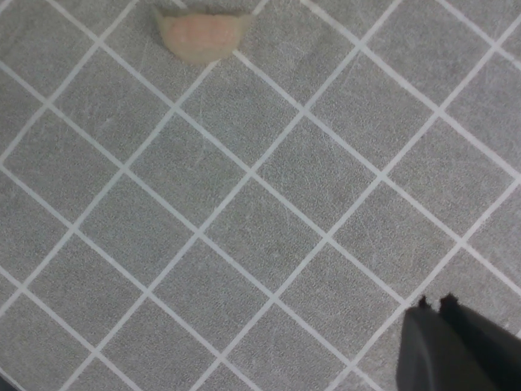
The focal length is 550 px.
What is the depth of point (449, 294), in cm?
26.2
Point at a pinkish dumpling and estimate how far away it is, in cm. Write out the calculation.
Pixel: (202, 35)
Opposite edges: (161, 36), (240, 40)
Size in pixels = √((240 − 161)² + (40 − 36)²) = 79 px
Actual size ≈ 3.7 cm
Distance = focal length × actual size ÷ size in pixels = 550 × 3.7 ÷ 79 = 25.8 cm
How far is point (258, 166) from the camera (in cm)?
26.5
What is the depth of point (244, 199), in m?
0.266
